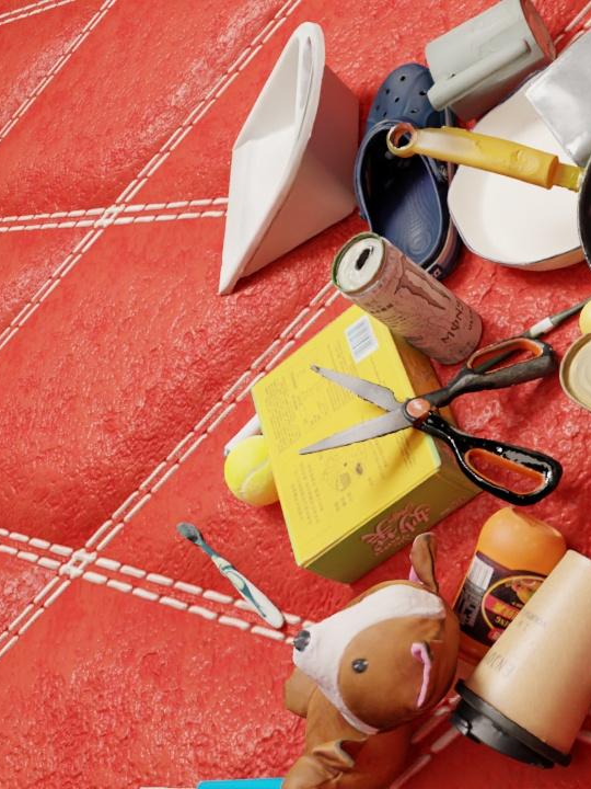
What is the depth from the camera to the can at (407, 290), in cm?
85.6
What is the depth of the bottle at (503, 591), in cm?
75.1
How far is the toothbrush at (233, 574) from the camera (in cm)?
95.6
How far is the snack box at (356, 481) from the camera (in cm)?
88.6
